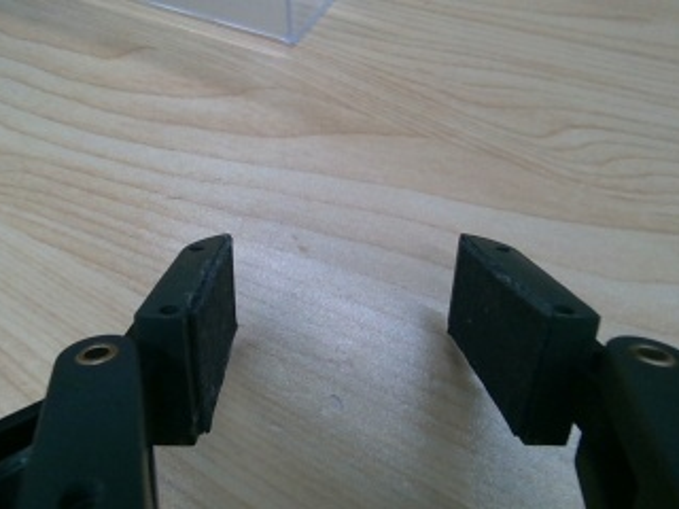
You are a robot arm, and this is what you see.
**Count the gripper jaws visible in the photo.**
There are two gripper jaws visible.

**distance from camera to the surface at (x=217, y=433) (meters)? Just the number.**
0.099

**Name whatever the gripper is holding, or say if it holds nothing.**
Nothing; it is empty.

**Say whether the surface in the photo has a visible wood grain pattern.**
Yes, the surface has a visible wood grain pattern.

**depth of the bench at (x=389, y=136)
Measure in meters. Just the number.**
0.147

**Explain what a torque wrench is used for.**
A torque wrench is used to tighten bolts or nuts to a specific torque.

